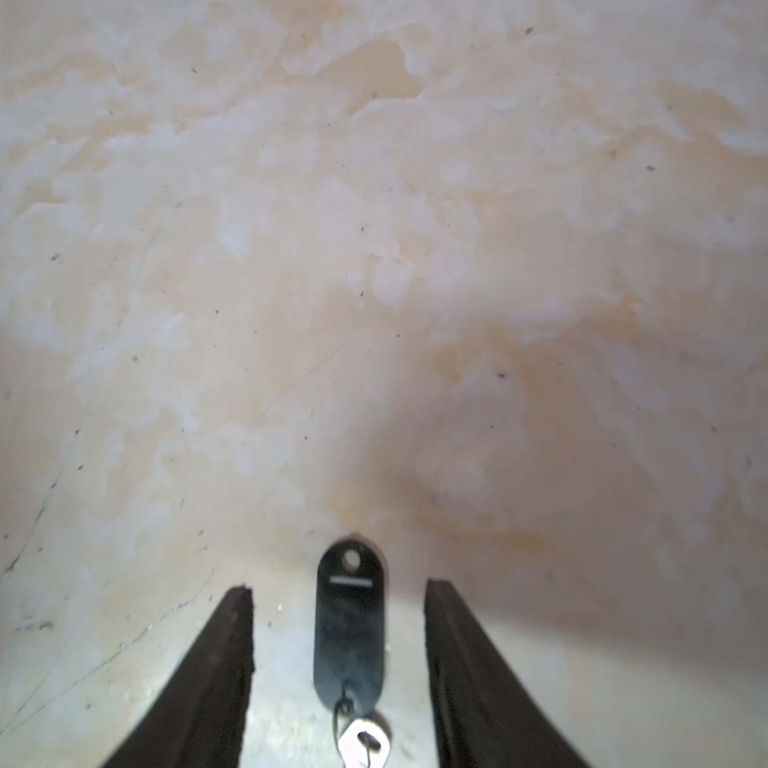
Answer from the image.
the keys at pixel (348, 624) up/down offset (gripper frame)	4 cm down.
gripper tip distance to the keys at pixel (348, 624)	5 cm.
